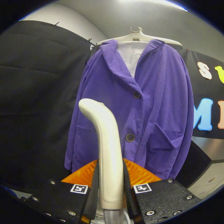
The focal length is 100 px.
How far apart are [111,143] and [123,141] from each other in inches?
5.07

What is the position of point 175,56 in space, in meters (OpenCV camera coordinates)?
(0.208, -0.209, 0.235)

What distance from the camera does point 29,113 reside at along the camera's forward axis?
58.5 centimetres

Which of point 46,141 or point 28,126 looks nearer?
point 28,126

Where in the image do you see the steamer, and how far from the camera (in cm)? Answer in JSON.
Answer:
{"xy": [107, 149], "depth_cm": 11.9}

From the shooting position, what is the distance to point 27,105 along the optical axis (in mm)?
555

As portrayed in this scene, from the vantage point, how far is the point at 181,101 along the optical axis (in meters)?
0.226

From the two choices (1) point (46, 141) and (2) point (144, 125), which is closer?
(2) point (144, 125)

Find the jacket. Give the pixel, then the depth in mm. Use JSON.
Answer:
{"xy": [157, 105], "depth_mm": 227}

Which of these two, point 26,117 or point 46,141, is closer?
point 26,117

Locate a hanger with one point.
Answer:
(139, 37)

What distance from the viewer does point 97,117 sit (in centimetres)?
15.1

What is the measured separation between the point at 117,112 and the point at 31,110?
0.693 metres

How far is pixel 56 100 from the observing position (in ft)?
2.496

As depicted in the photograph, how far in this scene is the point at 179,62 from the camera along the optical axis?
233 mm

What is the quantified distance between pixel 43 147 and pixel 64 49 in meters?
1.029

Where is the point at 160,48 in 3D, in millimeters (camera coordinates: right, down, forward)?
(159, -239, 242)

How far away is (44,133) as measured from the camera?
2.286 ft

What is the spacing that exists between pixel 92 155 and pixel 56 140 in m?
0.653

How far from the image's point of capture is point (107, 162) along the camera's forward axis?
0.107m
